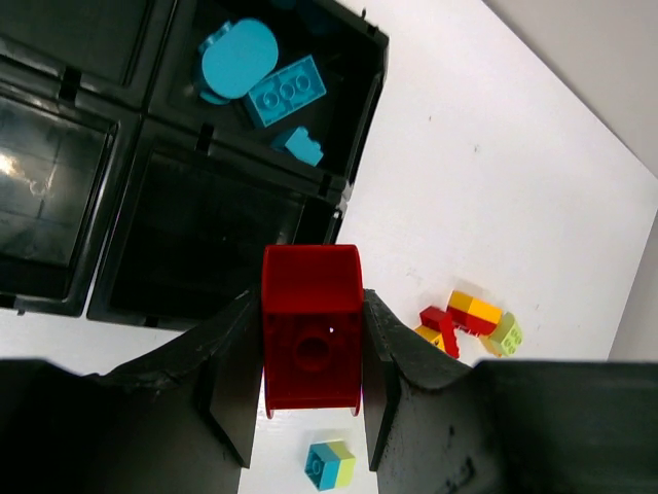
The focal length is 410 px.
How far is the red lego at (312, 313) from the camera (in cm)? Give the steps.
Physical size ~ 5.5 cm
Edges: (310, 246), (316, 407)
Apparent size = sqrt((316 - 310)**2 + (407 - 246)**2) = 161 px
Distance from the camera = focal length * physical size / apparent size = 410 * 5.5 / 161 = 14.0 cm
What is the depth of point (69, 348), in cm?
29.3
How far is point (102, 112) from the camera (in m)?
0.21
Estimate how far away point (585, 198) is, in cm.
62.0
